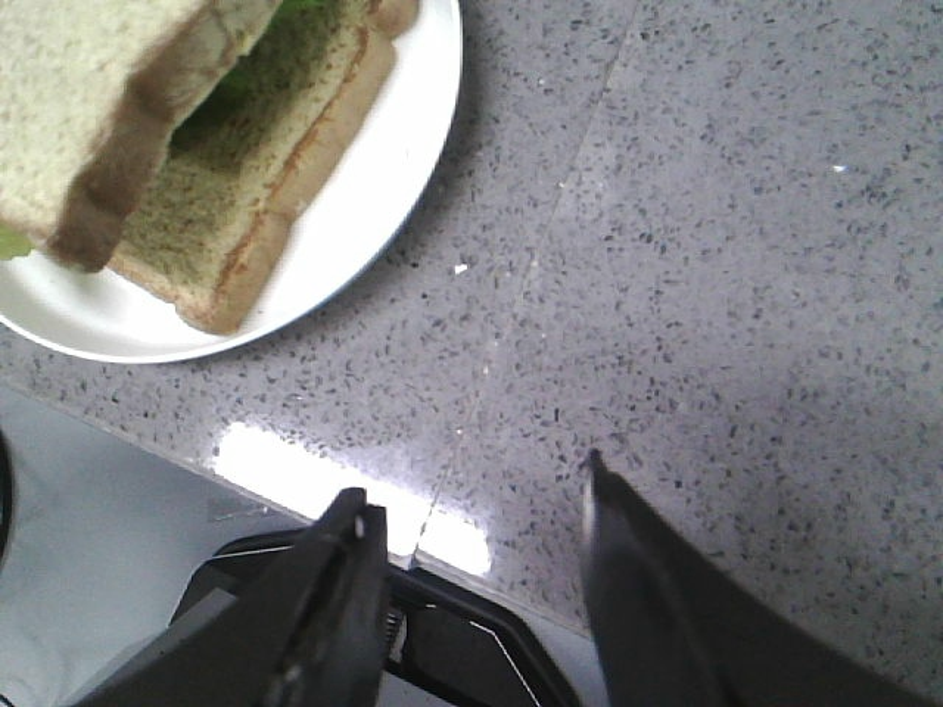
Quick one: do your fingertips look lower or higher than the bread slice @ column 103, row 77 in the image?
lower

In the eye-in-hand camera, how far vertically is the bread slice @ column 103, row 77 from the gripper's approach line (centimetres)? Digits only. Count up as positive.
6.7

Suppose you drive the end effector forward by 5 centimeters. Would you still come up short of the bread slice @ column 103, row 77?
yes

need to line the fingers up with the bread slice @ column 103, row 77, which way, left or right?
left

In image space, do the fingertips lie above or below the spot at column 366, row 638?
above

